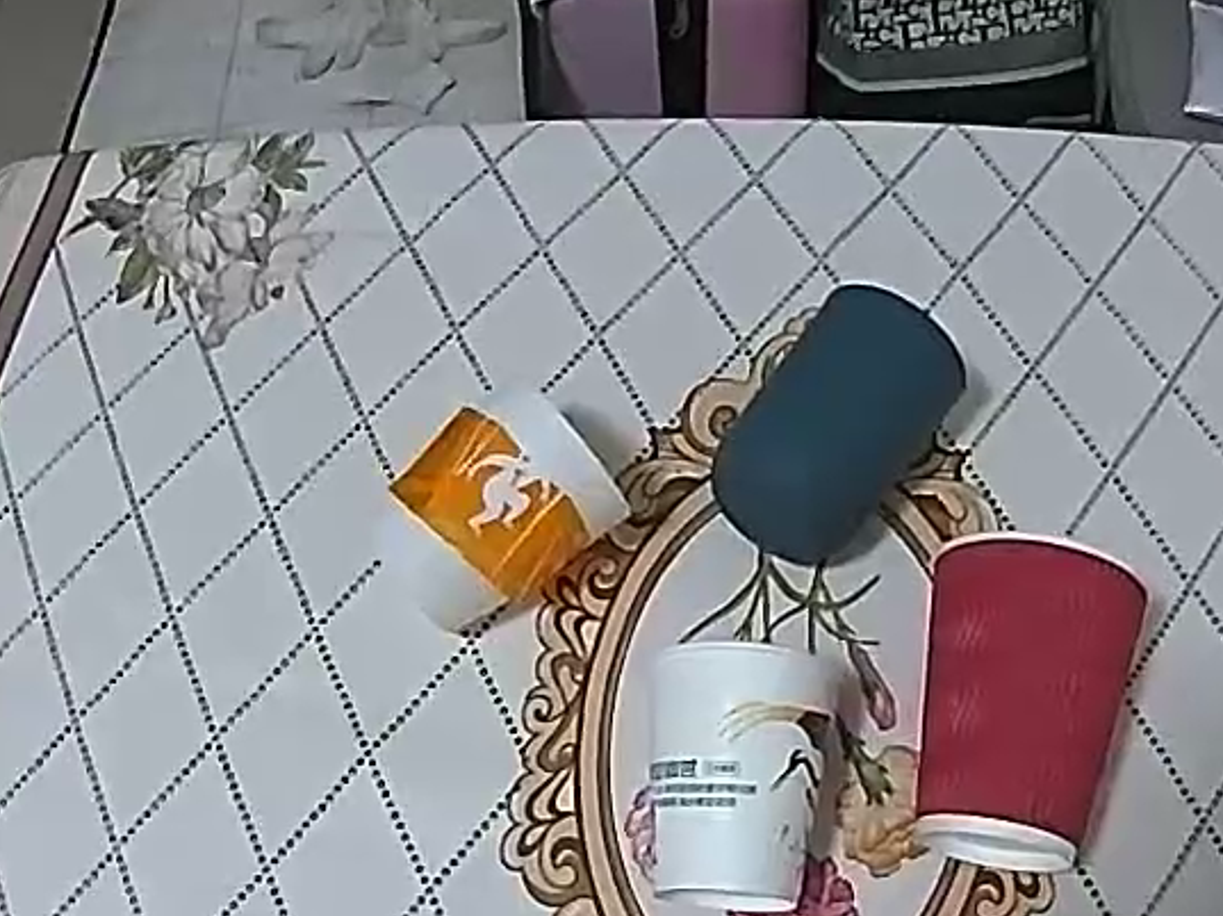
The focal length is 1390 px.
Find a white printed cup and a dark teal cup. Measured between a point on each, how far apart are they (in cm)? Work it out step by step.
White printed cup: at (741, 769), depth ≈ 51.5 cm
Dark teal cup: at (836, 413), depth ≈ 58.5 cm
Gap across the image ≈ 15.2 cm
Depth gap = 58.5 - 51.5 = 7.0 cm
Total distance = √(gap across the image² + depth gap²) = √(15.2² + 7.0²) = 16.7 cm
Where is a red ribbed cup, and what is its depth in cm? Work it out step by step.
Location: (1019, 693)
Edge pixels: (1000, 868), (1047, 539)
Apparent size = √((1047 - 1000)² + (868 - 539)²) = 332 px
True size ≈ 13.2 cm
Distance = focal length × true size / apparent size = 1390 × 13.2 / 332 = 55.3 cm
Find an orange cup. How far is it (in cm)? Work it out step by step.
Location: (504, 491)
Edge pixels: (403, 589), (576, 434)
Apparent size = √((576 - 403)² + (589 - 434)²) = 232 px
True size ≈ 9.7 cm
Distance = focal length × true size / apparent size = 1390 × 9.7 / 232 = 58.1 cm
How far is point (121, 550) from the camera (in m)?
0.645
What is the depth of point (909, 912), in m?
0.547
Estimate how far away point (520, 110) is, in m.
1.158
